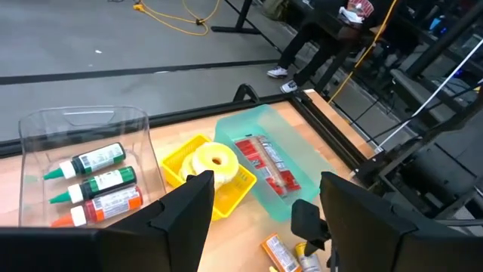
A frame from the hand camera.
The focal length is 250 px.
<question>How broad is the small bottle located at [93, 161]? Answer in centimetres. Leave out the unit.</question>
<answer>3.5</answer>
